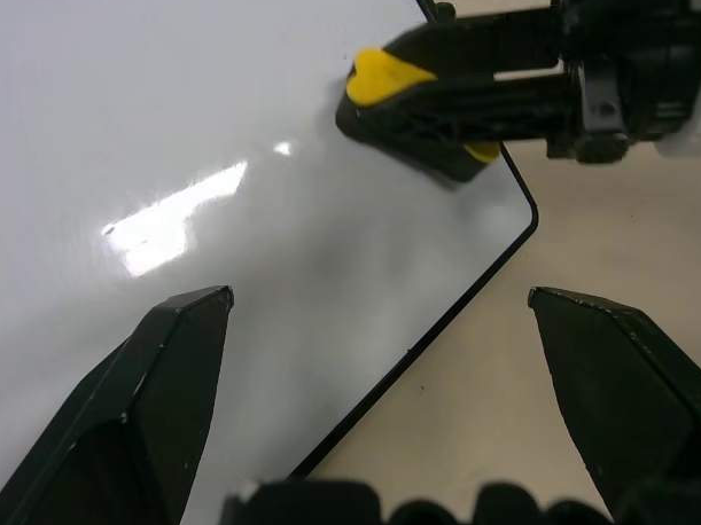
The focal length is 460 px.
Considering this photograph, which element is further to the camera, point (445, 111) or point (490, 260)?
point (490, 260)

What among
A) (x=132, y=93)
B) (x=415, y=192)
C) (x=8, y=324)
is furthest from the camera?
(x=415, y=192)

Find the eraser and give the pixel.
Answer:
[375, 79]

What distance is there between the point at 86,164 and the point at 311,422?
0.107m

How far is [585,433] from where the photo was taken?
82 millimetres

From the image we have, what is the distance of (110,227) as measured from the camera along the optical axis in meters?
0.131

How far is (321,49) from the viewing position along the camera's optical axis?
0.185 metres

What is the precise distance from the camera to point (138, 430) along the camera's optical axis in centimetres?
6.0

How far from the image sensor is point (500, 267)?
22.3 cm

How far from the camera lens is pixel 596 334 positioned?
81mm

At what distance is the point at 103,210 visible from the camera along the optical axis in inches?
5.15

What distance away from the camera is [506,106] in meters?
0.150

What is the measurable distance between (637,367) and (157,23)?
0.548 feet

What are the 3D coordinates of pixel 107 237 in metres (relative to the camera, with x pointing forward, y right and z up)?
(0.130, -0.071, 0.007)

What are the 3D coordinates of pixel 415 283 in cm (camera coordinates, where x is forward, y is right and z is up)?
(19.0, 2.7, -0.9)

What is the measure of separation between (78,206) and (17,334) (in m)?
0.038

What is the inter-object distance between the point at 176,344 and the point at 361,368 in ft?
0.344

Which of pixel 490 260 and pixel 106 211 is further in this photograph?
pixel 490 260
